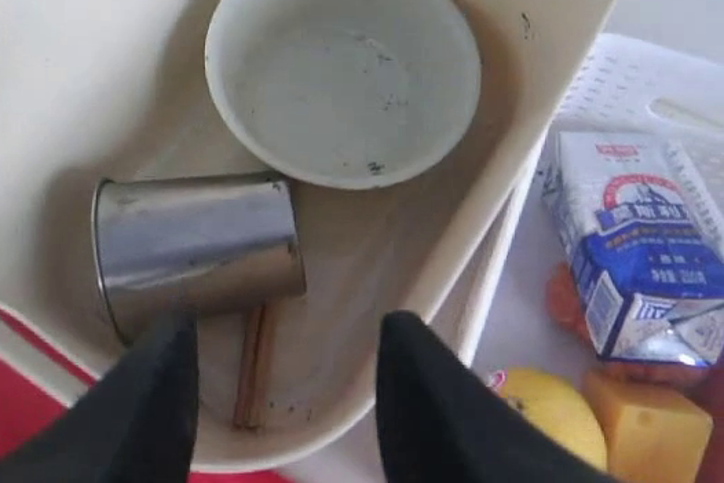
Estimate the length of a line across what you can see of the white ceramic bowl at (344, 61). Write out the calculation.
Physical size: about 12.5 cm
Edges: (205, 66), (479, 66)
Apparent size = 479 - 205 = 274 px
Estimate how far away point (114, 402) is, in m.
0.09
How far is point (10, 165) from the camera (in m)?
0.27
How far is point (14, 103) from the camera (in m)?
0.26
